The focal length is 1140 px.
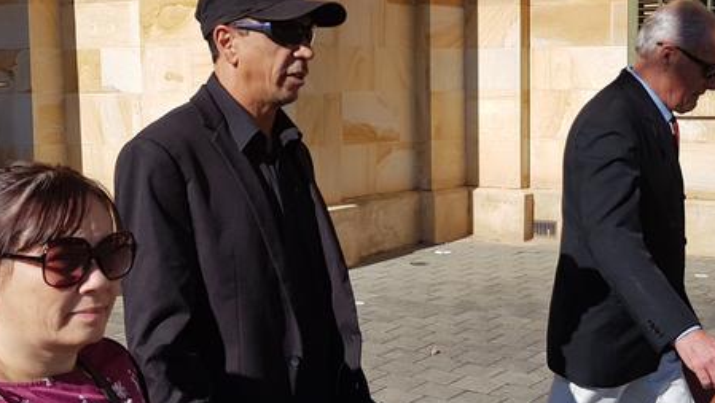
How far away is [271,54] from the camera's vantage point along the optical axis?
2.64m

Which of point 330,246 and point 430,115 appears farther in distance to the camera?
point 430,115

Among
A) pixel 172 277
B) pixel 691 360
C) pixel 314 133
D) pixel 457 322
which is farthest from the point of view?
pixel 314 133

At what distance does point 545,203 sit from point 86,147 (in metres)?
4.35

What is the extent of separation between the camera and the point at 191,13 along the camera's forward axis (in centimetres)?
900

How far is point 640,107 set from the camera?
340 cm

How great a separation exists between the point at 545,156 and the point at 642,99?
767 centimetres

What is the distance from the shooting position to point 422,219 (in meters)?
11.0

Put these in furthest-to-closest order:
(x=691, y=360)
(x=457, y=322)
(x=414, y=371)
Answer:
(x=457, y=322)
(x=414, y=371)
(x=691, y=360)

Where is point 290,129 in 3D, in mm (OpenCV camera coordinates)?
(-162, -173, 2757)

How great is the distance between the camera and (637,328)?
333cm

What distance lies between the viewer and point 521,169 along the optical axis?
1104 cm

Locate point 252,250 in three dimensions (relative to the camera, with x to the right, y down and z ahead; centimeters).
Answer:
(-23, 11, 248)

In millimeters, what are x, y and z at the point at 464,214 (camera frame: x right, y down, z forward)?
(1056, 126, 11251)

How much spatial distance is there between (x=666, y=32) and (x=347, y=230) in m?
6.58

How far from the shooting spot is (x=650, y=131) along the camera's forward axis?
11.1 feet

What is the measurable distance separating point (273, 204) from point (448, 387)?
3.75 meters

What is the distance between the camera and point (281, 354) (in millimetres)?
2506

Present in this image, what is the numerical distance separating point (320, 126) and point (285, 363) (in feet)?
23.8

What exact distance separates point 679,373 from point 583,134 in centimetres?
76

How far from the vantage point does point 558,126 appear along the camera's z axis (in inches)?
430

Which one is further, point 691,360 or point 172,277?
point 691,360
